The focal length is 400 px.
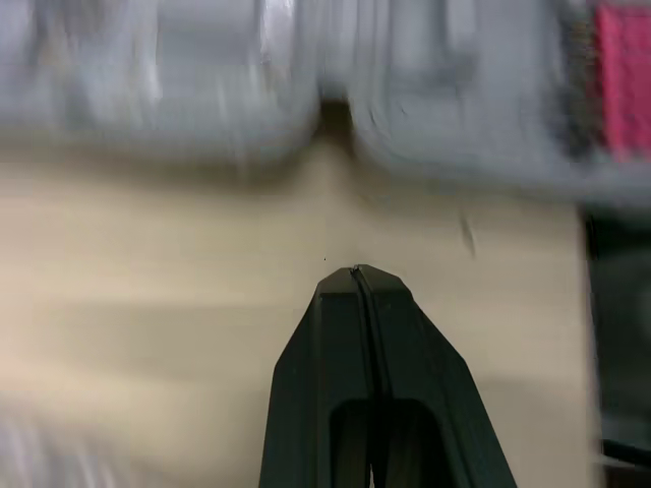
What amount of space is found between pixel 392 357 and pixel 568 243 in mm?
76

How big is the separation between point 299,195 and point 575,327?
0.273 ft

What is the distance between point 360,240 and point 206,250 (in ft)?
0.137

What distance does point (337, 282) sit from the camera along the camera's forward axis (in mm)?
83

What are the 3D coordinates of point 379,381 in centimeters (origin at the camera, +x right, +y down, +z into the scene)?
(0.9, 2.1, 6.1)

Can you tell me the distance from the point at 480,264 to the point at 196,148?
0.266ft

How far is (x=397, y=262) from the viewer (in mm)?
107

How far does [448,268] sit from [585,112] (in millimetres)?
60

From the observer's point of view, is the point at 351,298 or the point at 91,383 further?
the point at 91,383

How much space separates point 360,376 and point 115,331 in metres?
0.075

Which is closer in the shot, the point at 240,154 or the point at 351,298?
the point at 351,298

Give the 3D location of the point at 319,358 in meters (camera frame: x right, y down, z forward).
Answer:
(0.000, 0.018, 0.063)

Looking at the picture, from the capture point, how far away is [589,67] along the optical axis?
0.114m

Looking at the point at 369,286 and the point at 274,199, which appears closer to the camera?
the point at 369,286

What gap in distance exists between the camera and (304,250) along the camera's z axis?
0.356 ft

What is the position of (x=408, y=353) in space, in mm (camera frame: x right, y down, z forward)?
(14, 17, 64)

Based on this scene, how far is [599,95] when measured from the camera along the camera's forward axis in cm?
11.1

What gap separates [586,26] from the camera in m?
0.116

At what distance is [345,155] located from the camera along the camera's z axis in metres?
0.112

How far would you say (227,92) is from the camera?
109 mm

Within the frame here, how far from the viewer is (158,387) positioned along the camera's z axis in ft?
0.332
